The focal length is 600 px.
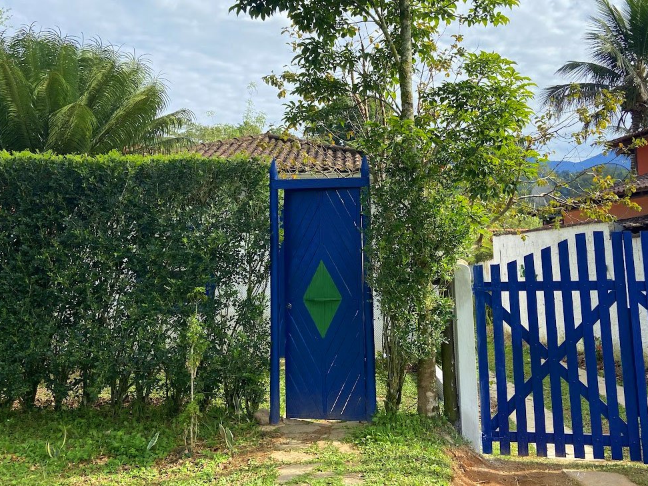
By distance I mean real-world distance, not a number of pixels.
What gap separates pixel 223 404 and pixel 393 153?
241 cm

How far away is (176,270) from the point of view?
4724 millimetres

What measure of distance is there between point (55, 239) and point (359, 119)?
2601 millimetres

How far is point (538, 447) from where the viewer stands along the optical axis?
13.3ft

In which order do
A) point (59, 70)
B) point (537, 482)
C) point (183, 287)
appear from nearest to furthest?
point (537, 482) < point (183, 287) < point (59, 70)

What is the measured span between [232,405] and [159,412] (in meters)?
0.57

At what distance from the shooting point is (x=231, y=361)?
4672 mm

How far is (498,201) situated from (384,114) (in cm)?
130

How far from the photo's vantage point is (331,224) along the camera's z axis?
4.68 meters

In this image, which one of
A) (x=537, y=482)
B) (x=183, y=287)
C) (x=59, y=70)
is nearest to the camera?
(x=537, y=482)

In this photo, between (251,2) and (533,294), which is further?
(251,2)

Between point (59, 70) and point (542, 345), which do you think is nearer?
point (542, 345)

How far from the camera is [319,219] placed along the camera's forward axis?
15.4 ft

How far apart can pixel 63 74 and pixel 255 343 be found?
997 centimetres

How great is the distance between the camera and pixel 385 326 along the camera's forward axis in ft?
14.9

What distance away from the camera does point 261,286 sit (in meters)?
4.86

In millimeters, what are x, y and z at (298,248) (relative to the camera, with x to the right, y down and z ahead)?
(-182, 41, 4745)

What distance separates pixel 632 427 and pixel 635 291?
37.1 inches

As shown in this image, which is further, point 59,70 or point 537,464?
point 59,70

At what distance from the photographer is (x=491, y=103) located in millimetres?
4306

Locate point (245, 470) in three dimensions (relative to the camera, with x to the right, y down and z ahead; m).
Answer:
(-0.46, 1.40, 3.78)

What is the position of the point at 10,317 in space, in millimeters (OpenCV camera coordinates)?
(-2256, 546, 4741)

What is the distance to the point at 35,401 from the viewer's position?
5331 mm
